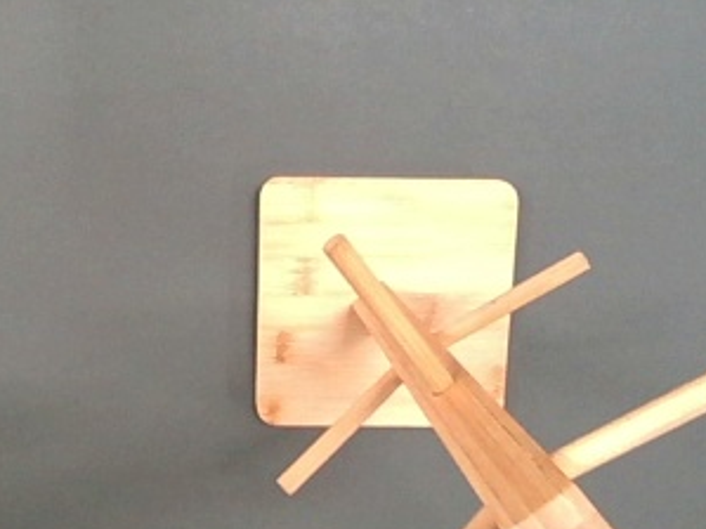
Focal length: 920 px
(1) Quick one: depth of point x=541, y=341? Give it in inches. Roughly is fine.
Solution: 24 in.
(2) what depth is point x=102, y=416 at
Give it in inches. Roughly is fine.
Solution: 23 in.
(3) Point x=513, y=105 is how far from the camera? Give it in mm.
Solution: 590 mm.
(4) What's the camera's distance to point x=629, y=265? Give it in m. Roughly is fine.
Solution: 0.62 m.
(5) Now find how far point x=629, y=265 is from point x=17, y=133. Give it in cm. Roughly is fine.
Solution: 40 cm.
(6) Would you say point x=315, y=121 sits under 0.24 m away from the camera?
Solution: No.
